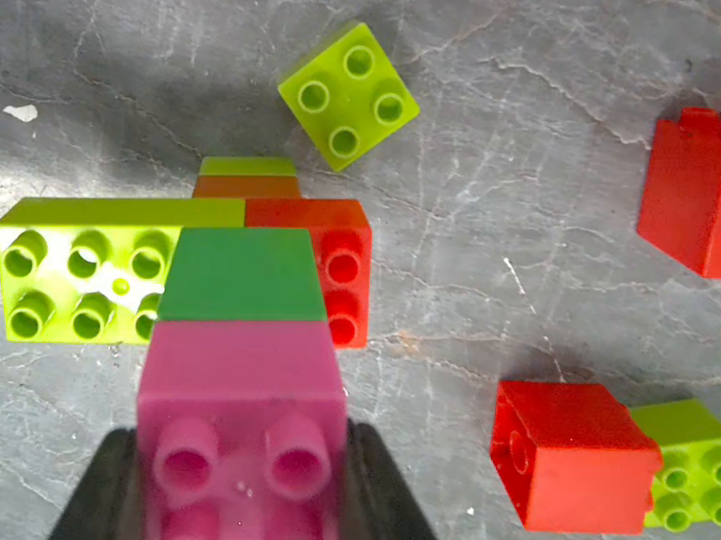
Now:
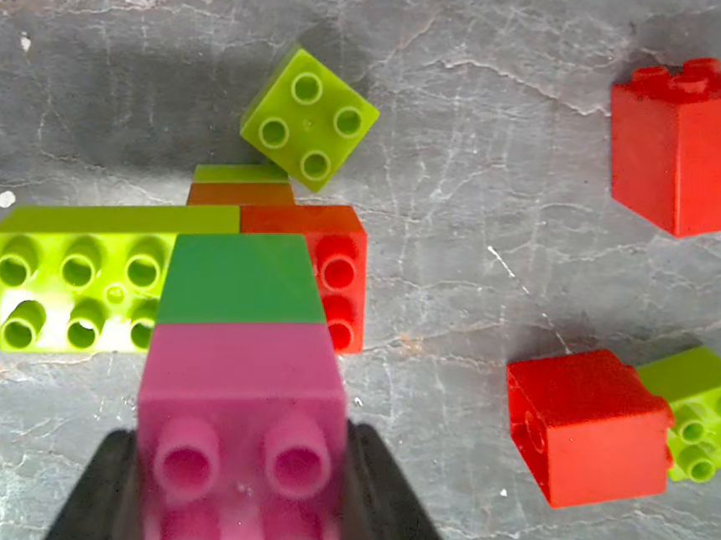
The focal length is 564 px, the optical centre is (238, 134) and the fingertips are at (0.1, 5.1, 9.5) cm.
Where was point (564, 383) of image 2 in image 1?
[556, 408]
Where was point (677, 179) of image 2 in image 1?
[715, 220]
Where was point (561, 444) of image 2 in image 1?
[549, 466]
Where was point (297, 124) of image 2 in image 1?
[338, 96]
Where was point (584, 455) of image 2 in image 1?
[569, 482]
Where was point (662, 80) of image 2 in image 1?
[713, 120]
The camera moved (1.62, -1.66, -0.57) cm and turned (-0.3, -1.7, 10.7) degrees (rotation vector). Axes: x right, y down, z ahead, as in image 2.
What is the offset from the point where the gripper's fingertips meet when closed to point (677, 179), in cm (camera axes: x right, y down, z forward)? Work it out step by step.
Match in image 1: (715, 220)
Lens distortion: small
Corrected for the turn = (715, 220) rotated by (0.3, 1.7, -10.7) degrees = (752, 125)
Shift in x = 752 - 677 = 75 px
Pixels from centre = 752 - 238 = 514 px
Depth = (focal length · move right - pixels from centre · move ahead) / shift = (564 · 1.62 - 514 · (-0.57)) / 75 = (913.68 - (-292.98)) / 75 = 1206.66 / 75 = 16.1 cm
Right of the camera = (x - centre x) · depth / focal length = (677 - 238) · 16.1 / 564 = 12.5 cm
Down from the camera = (y - centre y) · depth / focal length = (179 - 134) · 16.1 / 564 = 1.3 cm
From the fingertips = (right, down, depth) - fingertips = (12.5, 1.3, 16.1) - (0.1, 5.1, 9.5) = (12.4, -3.8, 6.6) cm
Between the fingers? no
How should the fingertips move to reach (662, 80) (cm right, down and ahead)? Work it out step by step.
Match in image 1: (713, 120)
Lens distortion: small
Corrected for the turn = (713, 120) rotated by (0.3, 1.7, -10.7) degrees = (731, 25)
Shift in x = 731 - 662 = 69 px
Pixels from centre = 731 - 238 = 493 px
Depth = (focal length · move right - pixels from centre · move ahead) / shift = (564 · 1.62 - 493 · (-0.57)) / 69 = (913.68 - (-281.01)) / 69 = 1194.69 / 69 = 17.3 cm
Right of the camera = (x - centre x) · depth / focal length = (662 - 238) · 17.3 / 564 = 13.0 cm
Down from the camera = (y - centre y) · depth / focal length = (80 - 134) · 17.3 / 564 = -1.7 cm
From the fingertips = (right, down, depth) - fingertips = (13.0, -1.7, 17.3) - (0.1, 5.1, 9.5) = (12.9, -6.8, 7.8) cm
Between the fingers? no
